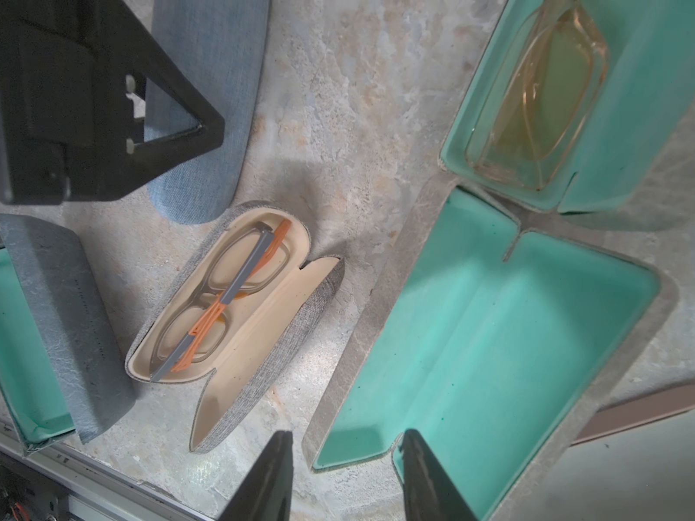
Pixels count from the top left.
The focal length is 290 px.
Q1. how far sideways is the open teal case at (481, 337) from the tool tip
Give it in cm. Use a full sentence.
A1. Compared with the fingertips, the open teal case at (481, 337) sits off to the side by 7.8 cm to the right.

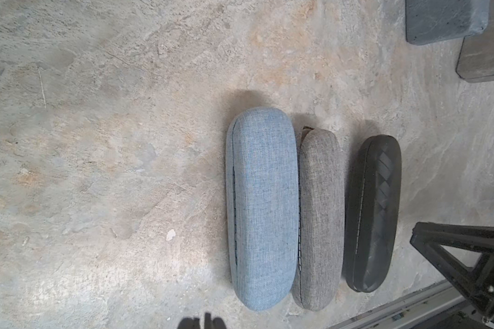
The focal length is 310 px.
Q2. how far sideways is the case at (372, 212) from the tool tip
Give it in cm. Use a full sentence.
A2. Compared with the fingertips, the case at (372, 212) sits off to the side by 16.4 cm to the right.

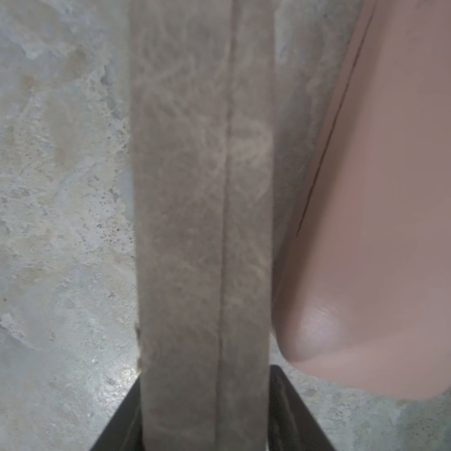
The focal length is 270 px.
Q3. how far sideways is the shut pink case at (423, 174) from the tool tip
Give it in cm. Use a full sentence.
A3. Compared with the fingertips, the shut pink case at (423, 174) sits off to the side by 6.8 cm to the right.

